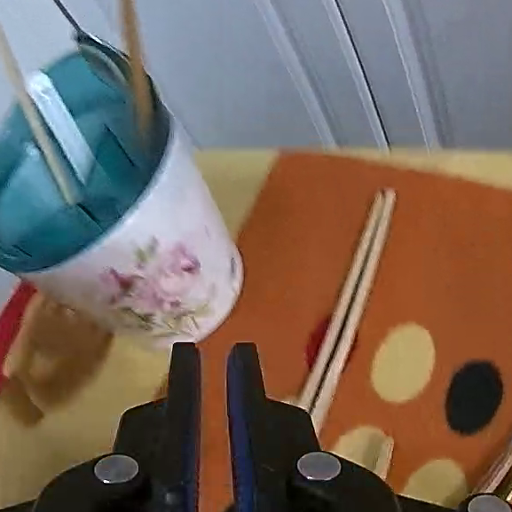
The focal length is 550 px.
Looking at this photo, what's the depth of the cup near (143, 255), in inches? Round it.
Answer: It's roughly 10 inches from the lens.
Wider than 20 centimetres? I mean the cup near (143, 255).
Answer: No.
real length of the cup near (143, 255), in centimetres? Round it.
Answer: Maybe 17 centimetres.
